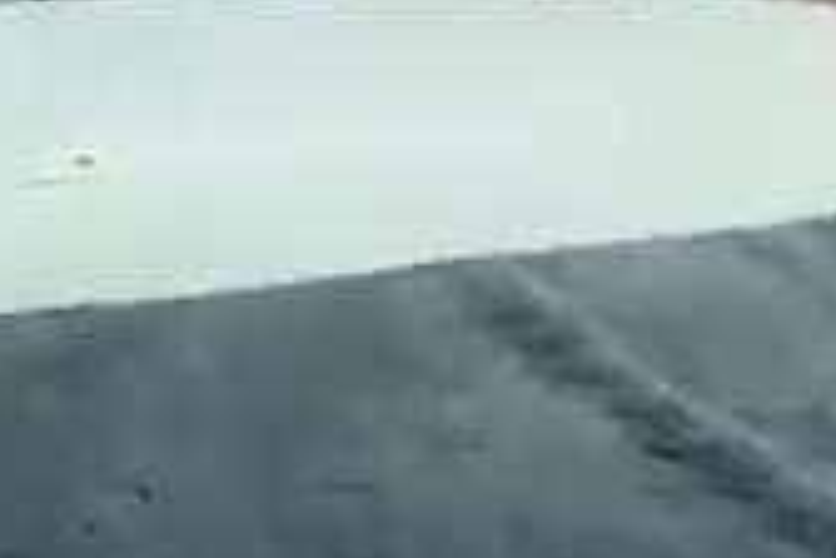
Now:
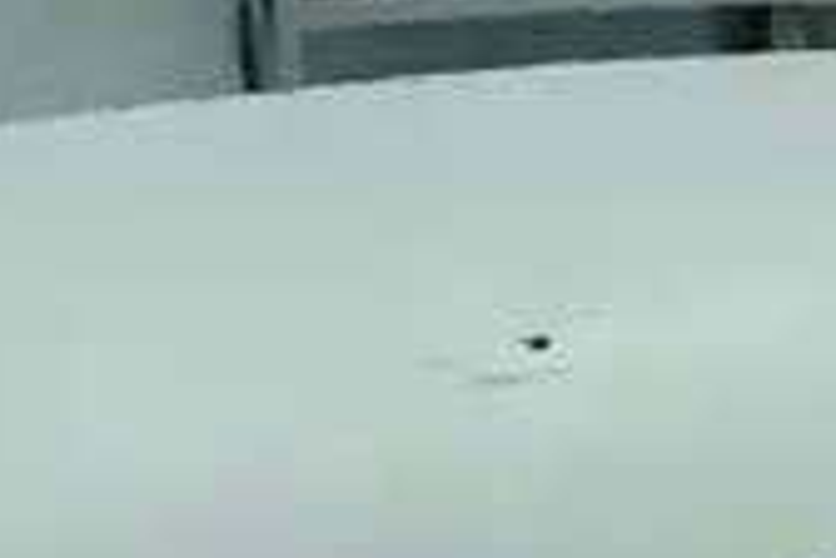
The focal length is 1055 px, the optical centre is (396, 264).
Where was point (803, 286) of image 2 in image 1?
[331, 136]
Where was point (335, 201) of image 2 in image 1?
out of view
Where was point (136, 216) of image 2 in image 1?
out of view
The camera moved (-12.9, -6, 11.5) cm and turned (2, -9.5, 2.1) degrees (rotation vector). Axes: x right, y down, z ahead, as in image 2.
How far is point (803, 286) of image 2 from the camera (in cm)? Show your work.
Same point in image 1: (331, 136)
Lens distortion: too large to triangulate
Depth ≈ 45.8 cm
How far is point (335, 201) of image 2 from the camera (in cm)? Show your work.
Same point in image 1: out of view, so can't triangulate
Depth ≈ 61.4 cm
